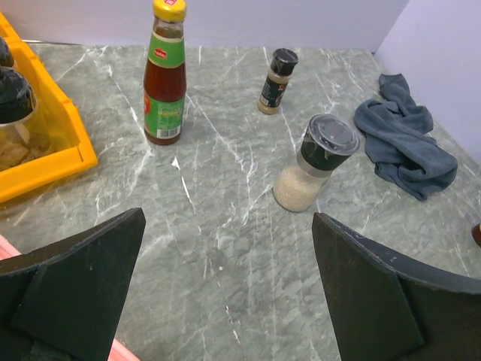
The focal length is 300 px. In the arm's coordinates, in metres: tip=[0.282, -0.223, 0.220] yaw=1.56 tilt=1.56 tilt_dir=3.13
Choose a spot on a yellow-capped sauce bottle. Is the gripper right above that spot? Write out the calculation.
Yellow-capped sauce bottle: pixel (164, 79)
Spot straight below the gripper: (182, 318)
Error right in the image ≈ -0.065 m
Error up in the image ≈ 0.225 m
Image right, in the arm's axes = (cos(yaw), sin(yaw)) = (cos(1.56), sin(1.56)) = (0.011, 1.000)
Image up, in the arm's axes = (-sin(yaw), cos(yaw)) = (-1.000, 0.011)
Move = error right · image right + error up · image up = -0.065 · (0.011, 1.000) + 0.225 · (-1.000, 0.011) = (-0.226, -0.063) m
New position = tip + move = (0.282, -0.223) + (-0.226, -0.063) = (0.056, -0.286) m
Length of the move = √((-0.226)² + (-0.063)²) = 0.235 m
Lined up (within 0.02 m)? 0.235 ≥ 0.02, so no
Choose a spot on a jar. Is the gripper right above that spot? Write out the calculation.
Jar: pixel (331, 141)
Spot straight below the gripper: (182, 318)
Error right in the image ≈ 0.123 m
Error up in the image ≈ 0.154 m
Image right, in the arm's axes = (cos(yaw), sin(yaw)) = (cos(1.56), sin(1.56)) = (0.011, 1.000)
Image up, in the arm's axes = (-sin(yaw), cos(yaw)) = (-1.000, 0.011)
Move = error right · image right + error up · image up = 0.123 · (0.011, 1.000) + 0.154 · (-1.000, 0.011) = (-0.153, 0.125) m
New position = tip + move = (0.282, -0.223) + (-0.153, 0.125) = (0.129, -0.098) m
Length of the move = √((-0.153)² + 0.125²) = 0.198 m
Lined up (within 0.02 m)? 0.198 ≥ 0.02, so no
